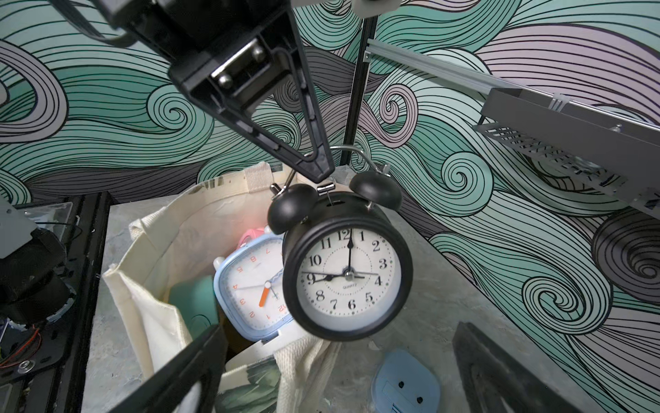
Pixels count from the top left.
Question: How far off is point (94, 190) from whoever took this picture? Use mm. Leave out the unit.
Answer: 590

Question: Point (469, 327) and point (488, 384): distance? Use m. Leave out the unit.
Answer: 0.017

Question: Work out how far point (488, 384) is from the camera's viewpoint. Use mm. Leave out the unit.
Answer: 77

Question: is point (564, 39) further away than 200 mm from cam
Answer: yes

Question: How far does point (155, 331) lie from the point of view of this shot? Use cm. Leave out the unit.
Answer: 18.1

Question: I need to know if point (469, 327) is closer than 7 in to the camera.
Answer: yes

